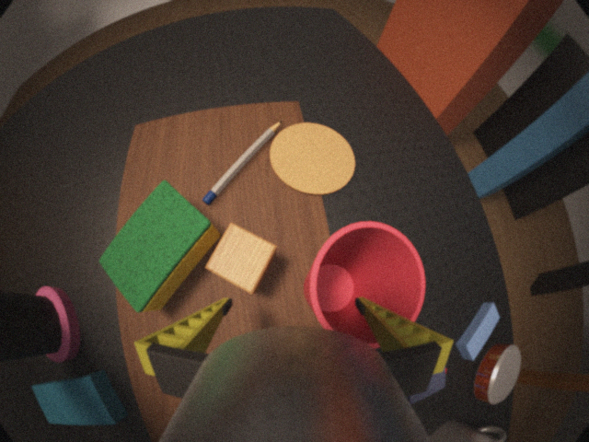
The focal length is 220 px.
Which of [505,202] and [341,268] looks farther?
[505,202]

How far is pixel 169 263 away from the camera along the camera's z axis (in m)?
0.14

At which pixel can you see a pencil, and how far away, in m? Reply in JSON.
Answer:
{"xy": [238, 165], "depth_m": 0.209}

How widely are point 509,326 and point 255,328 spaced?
36.4 centimetres

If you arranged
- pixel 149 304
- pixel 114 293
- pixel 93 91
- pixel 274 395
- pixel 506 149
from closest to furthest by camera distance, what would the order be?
pixel 274 395 → pixel 149 304 → pixel 114 293 → pixel 93 91 → pixel 506 149

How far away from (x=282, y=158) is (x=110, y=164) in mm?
217

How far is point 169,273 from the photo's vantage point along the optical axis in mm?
144

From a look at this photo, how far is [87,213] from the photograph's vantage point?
182 millimetres

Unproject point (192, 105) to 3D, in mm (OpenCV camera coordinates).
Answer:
(-132, -150, 240)

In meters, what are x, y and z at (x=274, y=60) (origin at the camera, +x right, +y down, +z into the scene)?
(-0.031, -0.252, 0.285)

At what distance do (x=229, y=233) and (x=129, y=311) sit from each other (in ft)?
0.45

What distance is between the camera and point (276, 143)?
0.23m

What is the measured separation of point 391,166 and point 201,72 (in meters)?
0.30

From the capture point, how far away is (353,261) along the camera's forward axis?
17.3cm

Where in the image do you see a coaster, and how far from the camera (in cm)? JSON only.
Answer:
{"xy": [312, 159], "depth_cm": 22.6}

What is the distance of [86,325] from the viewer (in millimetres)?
145

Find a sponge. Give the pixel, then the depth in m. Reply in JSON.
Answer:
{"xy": [157, 249], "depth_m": 0.146}

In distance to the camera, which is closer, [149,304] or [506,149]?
[149,304]

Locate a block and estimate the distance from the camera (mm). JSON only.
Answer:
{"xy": [478, 331], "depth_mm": 172}

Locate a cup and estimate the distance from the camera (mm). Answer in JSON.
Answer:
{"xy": [365, 273], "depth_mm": 169}

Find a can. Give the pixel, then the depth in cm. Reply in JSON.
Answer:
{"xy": [491, 368], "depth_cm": 14.9}

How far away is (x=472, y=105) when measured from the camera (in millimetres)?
754

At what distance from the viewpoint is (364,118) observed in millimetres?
262
